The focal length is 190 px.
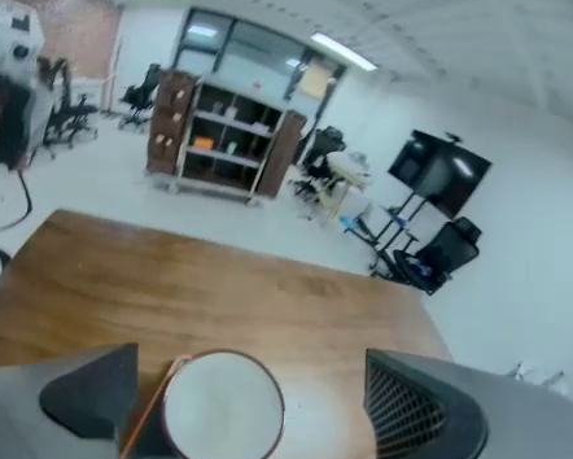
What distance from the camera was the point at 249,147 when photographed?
2.10 meters

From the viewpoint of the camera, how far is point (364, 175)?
8.139 ft

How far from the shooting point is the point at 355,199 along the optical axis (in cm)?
339.6

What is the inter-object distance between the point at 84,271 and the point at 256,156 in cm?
209.8

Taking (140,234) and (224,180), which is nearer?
(140,234)

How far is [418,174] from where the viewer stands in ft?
7.73

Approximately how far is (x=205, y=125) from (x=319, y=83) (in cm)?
357.9

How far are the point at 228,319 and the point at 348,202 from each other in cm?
339.7

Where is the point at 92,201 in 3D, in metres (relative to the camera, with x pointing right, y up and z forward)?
(-1.687, 0.315, 1.235)

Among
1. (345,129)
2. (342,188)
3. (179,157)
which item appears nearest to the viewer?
(179,157)

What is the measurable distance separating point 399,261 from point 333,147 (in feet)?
6.01

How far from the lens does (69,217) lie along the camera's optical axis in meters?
0.23

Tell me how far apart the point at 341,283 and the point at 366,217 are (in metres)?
3.30

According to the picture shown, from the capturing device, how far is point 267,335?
0.26m

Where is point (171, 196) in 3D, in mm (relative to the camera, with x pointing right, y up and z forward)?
(-1144, 366, 1774)

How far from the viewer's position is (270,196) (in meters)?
2.19

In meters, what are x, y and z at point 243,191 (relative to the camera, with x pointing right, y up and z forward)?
(-0.453, 0.415, 2.057)

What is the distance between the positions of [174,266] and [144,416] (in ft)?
0.72

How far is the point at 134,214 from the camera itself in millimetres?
1352

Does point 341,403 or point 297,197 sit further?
point 297,197

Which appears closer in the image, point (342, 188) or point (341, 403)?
point (341, 403)

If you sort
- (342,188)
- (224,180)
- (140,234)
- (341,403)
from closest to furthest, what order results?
(341,403) → (140,234) → (224,180) → (342,188)

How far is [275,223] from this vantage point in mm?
2252
